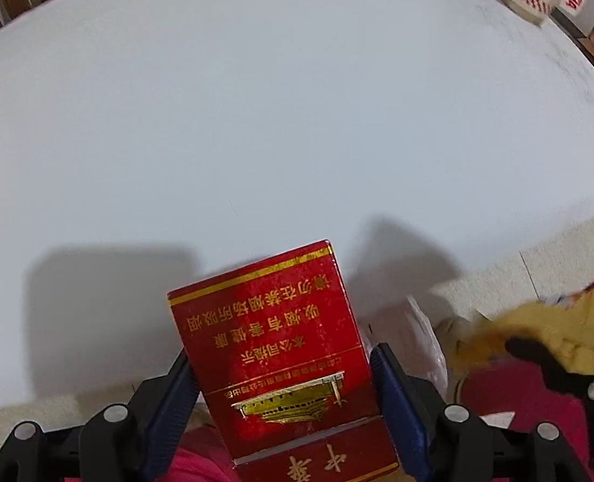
Query: How far does the camera sit from the spot at pixel <421, 384> in cm?
Result: 8.6 centimeters
Query: Depth of the spot at pixel <166, 429> from the viewer in cm?
Result: 7.2 centimeters
Query: Work out which of the spot at pixel <231, 323> and the spot at pixel <129, 121> is closer to the camera.
Result: the spot at pixel <231, 323>
Query: How far back from the lens is the spot at pixel <332, 180> in cm?
Result: 17.0 centimeters
Query: Which is nearer to us in this shot, the spot at pixel <490, 184> or the spot at pixel <283, 339>?
Result: the spot at pixel <283, 339>
Query: I'd like to know the distance between the spot at pixel <332, 180> and the spot at pixel <283, 339>. Give it in cm.
Result: 9.9 centimeters
